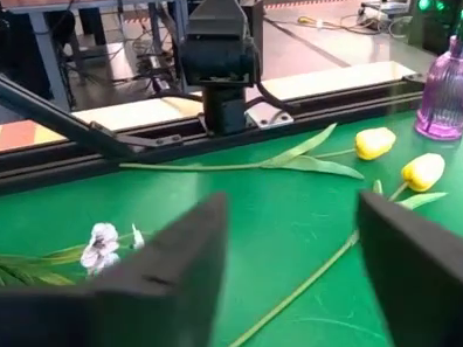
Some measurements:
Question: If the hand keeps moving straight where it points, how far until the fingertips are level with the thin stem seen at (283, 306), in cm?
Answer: 14.2cm more.

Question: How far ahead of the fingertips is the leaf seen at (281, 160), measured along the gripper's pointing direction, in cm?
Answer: I'd say 33.8cm.

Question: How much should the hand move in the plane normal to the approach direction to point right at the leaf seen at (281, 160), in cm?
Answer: Shift 2.5cm to the right and 12.4cm down.

